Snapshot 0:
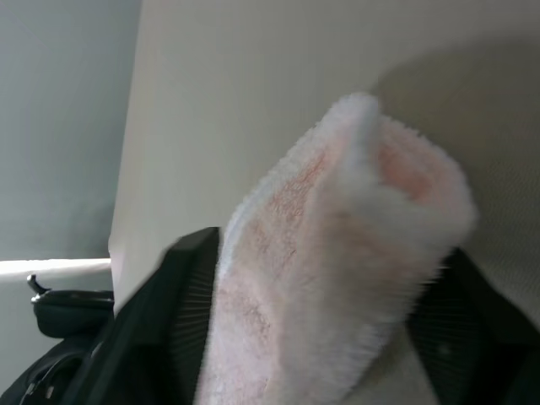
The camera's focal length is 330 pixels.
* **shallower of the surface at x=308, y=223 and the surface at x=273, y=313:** the surface at x=308, y=223
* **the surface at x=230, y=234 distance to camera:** 16 cm
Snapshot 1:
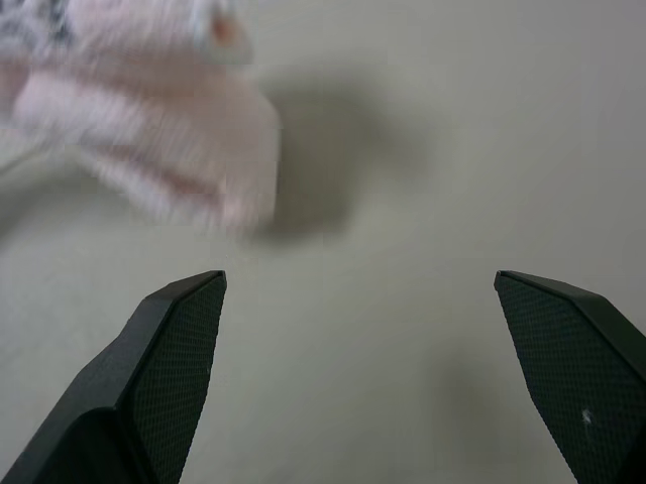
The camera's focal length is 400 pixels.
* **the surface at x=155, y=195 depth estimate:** 17 cm
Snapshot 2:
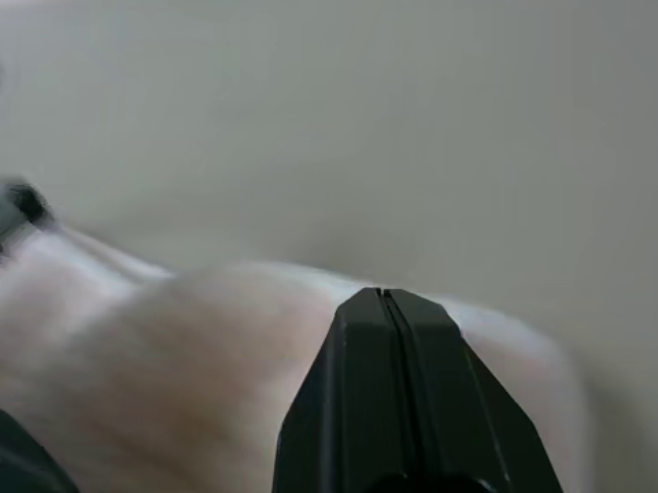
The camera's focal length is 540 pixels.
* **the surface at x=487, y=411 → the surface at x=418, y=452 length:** 1 cm
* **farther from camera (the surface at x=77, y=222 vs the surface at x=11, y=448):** the surface at x=77, y=222
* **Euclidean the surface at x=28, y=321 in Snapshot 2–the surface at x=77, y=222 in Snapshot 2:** 6 cm
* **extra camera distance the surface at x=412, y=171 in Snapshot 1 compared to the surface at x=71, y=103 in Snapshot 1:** 7 cm
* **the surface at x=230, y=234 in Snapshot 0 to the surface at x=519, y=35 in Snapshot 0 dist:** 12 cm
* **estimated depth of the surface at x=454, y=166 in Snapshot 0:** 8 cm
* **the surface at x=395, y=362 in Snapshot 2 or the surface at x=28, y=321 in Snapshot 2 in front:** the surface at x=395, y=362 in Snapshot 2
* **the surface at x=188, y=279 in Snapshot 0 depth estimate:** 7 cm
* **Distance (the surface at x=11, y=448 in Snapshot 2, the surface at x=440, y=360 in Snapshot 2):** 7 cm
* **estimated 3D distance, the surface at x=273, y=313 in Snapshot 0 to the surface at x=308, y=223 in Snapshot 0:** 5 cm
